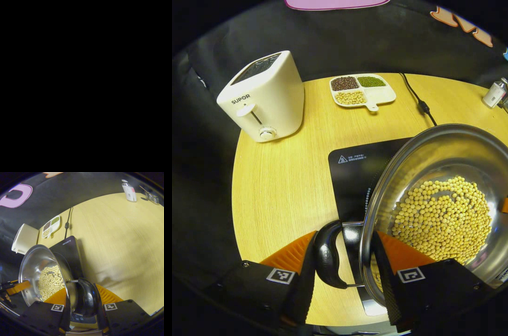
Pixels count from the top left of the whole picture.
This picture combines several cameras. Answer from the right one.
Depth estimate for the round wooden table at (271, 187), please.
10.2 inches
Give me the depth of pixel (410, 135).
11.0 inches
What's the depth to the white toaster at (262, 96)?
6.8 inches
How far from the camera would you say the black induction cooktop at (355, 173) is?
8.4 inches
Determine whether the steel pot at (458, 154) is positioned farther from the camera than pixel (261, 207). Write 1 for yes and 0 for no.
0
Pixel (317, 179) vs pixel (308, 107): is the first one nearer the camera? Write 1 for yes and 0 for no.
1
What is the direct line distance between the black induction cooktop at (355, 173) and the steel pot at (458, 154)?
6.4 inches
